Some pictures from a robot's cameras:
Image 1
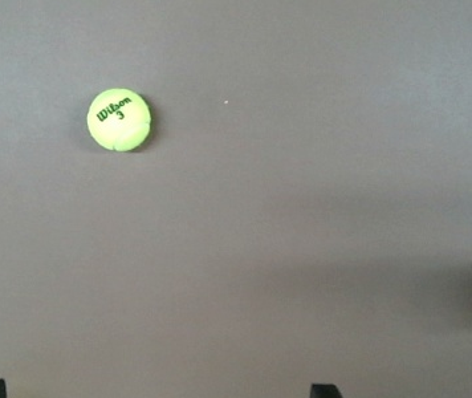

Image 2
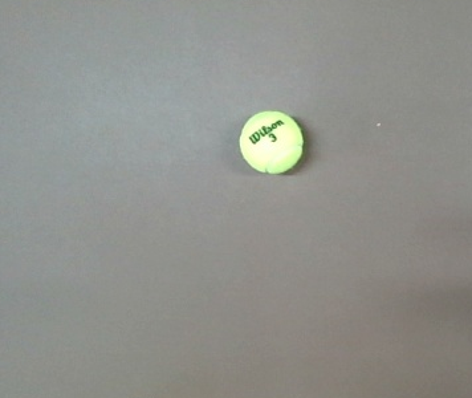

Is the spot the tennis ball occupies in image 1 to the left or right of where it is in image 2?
Left.

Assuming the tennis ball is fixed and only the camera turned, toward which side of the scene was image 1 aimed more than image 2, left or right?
Right.

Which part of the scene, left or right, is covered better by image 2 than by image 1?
Left.

